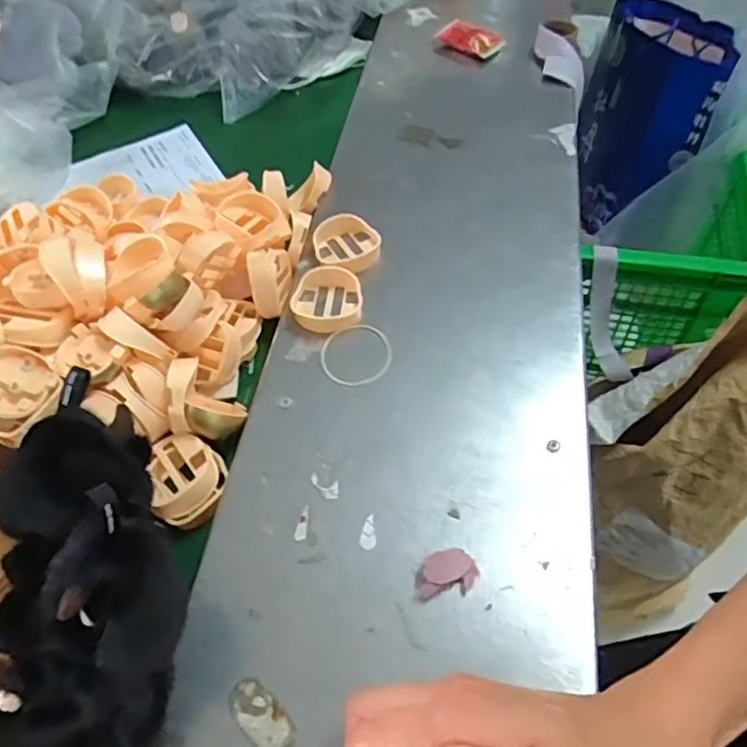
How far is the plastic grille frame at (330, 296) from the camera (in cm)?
49.5
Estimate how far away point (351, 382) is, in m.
0.471
